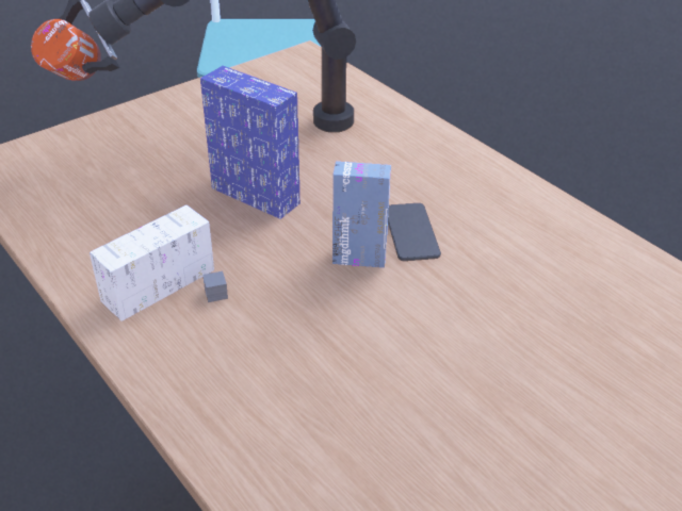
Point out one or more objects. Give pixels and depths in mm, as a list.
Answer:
- phone (412, 232): 1490 mm
- box (152, 262): 1308 mm

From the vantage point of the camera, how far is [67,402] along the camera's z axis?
224.7 cm

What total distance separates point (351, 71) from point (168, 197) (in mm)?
611

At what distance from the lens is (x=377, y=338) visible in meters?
1.301

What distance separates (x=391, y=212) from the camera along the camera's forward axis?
5.037 feet

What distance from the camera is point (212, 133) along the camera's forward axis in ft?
4.955

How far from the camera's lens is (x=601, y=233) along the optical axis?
150.7 cm

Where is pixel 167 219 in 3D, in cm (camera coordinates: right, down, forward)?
(-27.9, -5.8, 135.4)

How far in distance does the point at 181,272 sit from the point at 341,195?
0.945 feet

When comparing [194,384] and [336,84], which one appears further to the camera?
[336,84]

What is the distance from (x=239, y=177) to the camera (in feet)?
5.029

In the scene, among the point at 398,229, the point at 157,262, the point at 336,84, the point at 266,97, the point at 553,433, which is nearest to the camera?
the point at 553,433

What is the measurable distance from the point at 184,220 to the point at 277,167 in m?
0.200

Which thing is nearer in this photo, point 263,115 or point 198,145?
point 263,115

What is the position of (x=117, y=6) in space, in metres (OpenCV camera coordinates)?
(-0.388, -0.432, 1.461)

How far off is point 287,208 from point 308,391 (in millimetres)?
426

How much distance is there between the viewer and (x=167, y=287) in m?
1.360

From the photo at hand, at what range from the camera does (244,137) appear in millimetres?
1465
